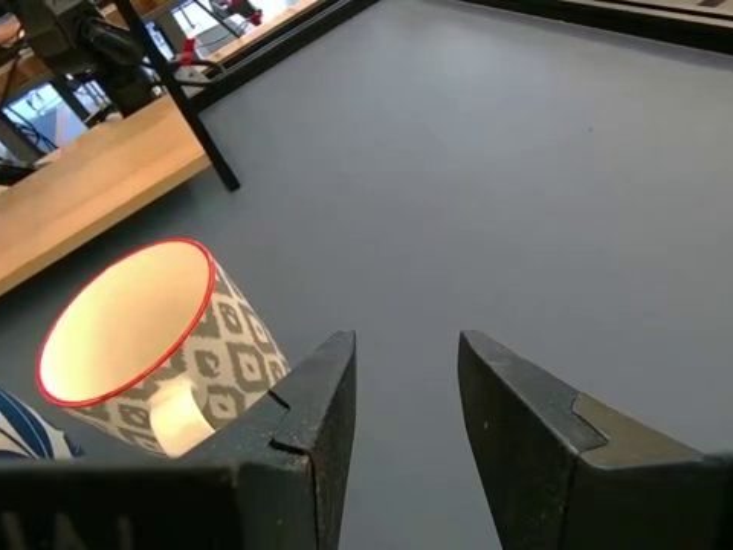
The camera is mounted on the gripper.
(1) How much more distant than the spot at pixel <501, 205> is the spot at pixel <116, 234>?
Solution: Around 140 mm, I think.
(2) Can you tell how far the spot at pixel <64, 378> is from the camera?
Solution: Depth: 201 mm.
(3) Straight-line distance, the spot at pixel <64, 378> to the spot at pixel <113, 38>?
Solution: Approximately 481 mm.
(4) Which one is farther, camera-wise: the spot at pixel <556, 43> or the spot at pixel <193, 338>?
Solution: The spot at pixel <556, 43> is the farther one.
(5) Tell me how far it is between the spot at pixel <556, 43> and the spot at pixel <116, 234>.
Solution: It's about 432 mm.
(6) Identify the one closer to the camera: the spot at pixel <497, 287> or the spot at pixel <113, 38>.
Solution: The spot at pixel <497, 287>, it seems.
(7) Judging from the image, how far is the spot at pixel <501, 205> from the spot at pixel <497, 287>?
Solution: approx 69 mm
